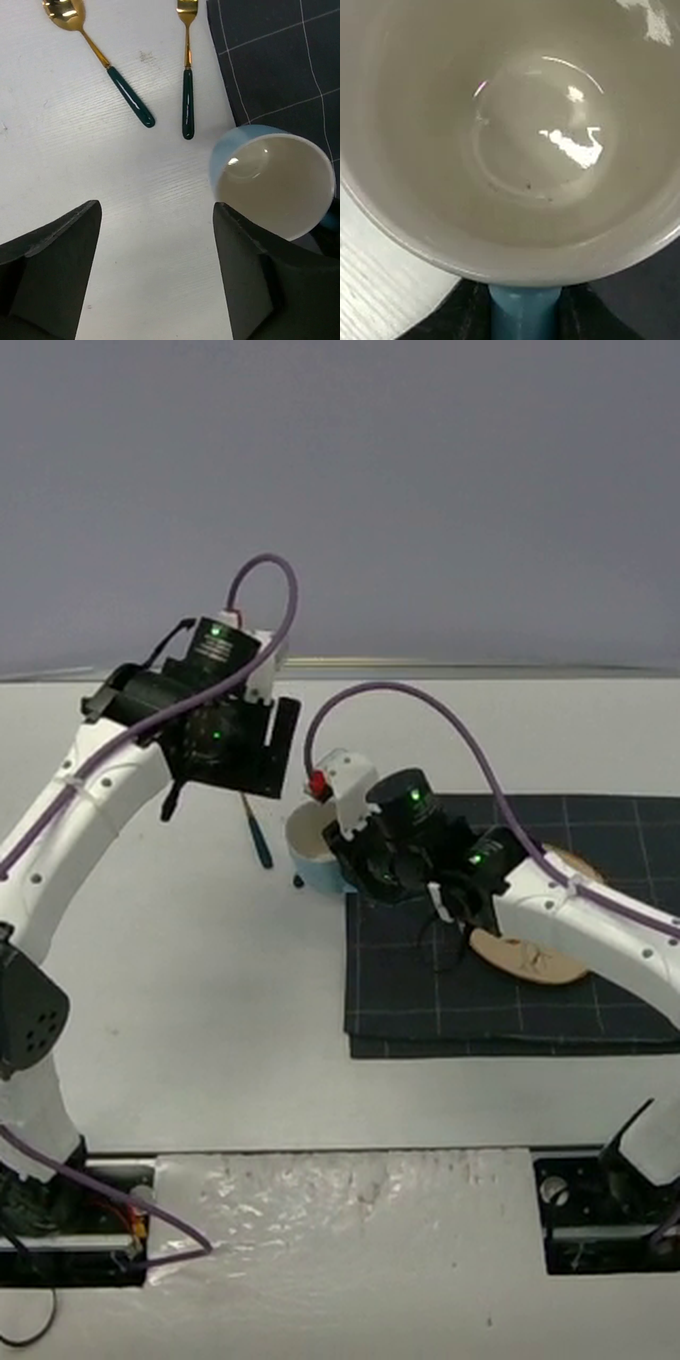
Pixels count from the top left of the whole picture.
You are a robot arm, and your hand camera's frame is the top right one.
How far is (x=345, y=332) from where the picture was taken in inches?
10.87

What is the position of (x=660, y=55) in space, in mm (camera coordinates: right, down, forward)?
(33, -25, 135)

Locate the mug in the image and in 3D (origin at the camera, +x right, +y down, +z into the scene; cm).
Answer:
(537,51), at (0.7, -3.0, 15.9)

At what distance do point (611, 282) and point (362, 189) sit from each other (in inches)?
7.43

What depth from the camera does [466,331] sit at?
0.321ft

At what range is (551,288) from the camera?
0.387 ft

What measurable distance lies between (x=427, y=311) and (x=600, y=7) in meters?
0.179

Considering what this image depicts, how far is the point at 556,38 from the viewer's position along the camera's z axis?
0.154 m

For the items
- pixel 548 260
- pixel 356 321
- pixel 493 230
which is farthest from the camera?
pixel 356 321

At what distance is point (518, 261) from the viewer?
113 mm

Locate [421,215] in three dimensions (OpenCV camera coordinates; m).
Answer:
(-0.017, 0.009, 0.118)

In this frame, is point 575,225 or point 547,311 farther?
point 575,225

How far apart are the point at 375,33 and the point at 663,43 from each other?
0.060 meters

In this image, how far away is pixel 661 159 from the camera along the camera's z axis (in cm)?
13.1

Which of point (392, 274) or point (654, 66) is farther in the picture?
point (392, 274)

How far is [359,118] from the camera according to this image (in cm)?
11.5

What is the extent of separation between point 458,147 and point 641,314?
16.1cm

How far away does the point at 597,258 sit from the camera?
0.110m
